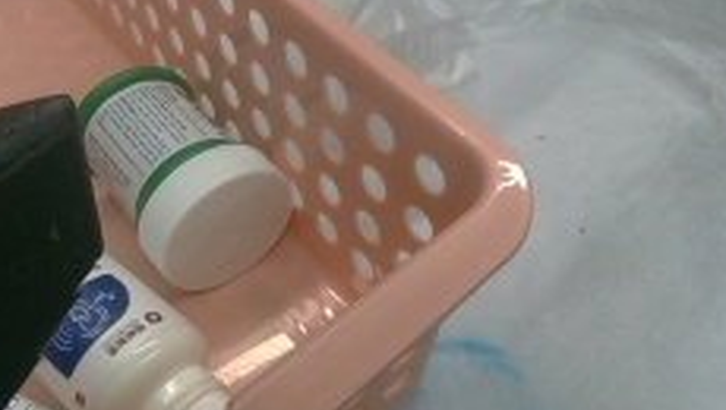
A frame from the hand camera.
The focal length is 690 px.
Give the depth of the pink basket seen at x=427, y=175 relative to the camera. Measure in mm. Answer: Close to 138 millimetres.
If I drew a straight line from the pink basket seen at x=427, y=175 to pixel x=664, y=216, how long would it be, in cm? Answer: Roughly 12.1 centimetres in a straight line.
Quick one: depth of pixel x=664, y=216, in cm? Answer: It's about 22.2 centimetres away.
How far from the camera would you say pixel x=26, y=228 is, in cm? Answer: The camera is 7.3 centimetres from pixel x=26, y=228.
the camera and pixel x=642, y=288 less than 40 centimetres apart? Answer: Yep
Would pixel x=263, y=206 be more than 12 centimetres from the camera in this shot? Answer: Yep
